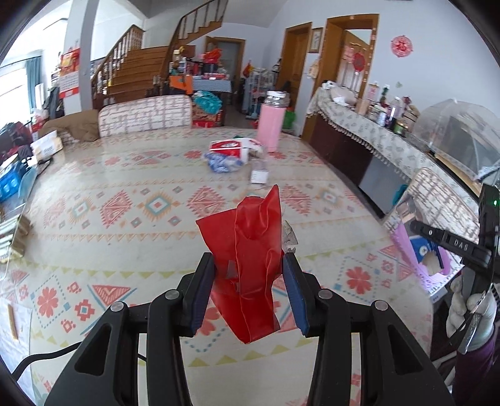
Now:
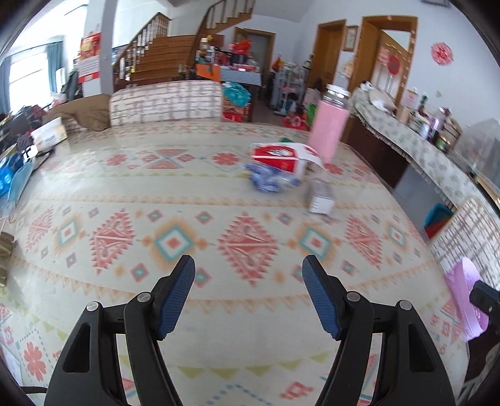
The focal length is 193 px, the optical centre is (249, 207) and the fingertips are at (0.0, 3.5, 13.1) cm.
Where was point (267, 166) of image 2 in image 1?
[220, 155]
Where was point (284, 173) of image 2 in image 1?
[231, 157]
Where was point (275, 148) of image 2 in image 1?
[226, 142]
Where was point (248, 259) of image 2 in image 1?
[205, 209]
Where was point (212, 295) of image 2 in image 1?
[181, 229]
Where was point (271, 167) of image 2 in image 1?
[222, 155]
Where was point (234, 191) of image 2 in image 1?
[198, 174]
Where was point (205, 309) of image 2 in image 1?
[178, 237]
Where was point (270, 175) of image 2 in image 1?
[221, 160]
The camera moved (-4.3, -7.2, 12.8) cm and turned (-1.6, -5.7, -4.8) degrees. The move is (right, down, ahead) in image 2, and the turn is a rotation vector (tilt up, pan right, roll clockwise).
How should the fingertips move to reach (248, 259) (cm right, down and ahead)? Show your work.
Match in image 1: (205, 209)
Lens distortion: small
Without the rotation = (205, 209) rotated by (1.6, 5.7, 4.8) degrees = (225, 201)
Parallax in y = 201 - 259 = -58 px
Pixels from centre = 201 - 207 = -6 px
Depth = (focal length × move down - pixels from centre × move ahead) / parallax = (193 × (-7.2) - (-6) × 12.8) / (-58) = (-1389.6 - (-76.8)) / (-58) = -1312.8 / (-58) = 22.6 cm
Right of the camera = (x - centre x) × depth / focal length = (248 - 249) × 22.6 / 193 = -0.1 cm
Down from the camera = (y - centre y) × depth / focal length = (259 - 207) × 22.6 / 193 = 6.1 cm
Offset = (right, down, depth) - fingertips = (-0.1, 6.1, 22.6) - (0.0, 3.5, 13.1) = (-0.1, 2.6, 9.5) cm
Between the fingers? no
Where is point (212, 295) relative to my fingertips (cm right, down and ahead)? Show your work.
Match in image 1: (181, 229)
Lens distortion: too large to triangulate
Estimated depth ≈ 18.2 cm
Right of the camera ≈ -3.8 cm
Down from the camera ≈ 9.1 cm
Offset = (right, down, depth) - fingertips = (-3.8, 9.1, 18.2) - (0.0, 3.5, 13.1) = (-3.8, 5.6, 5.1) cm
Between the fingers? no
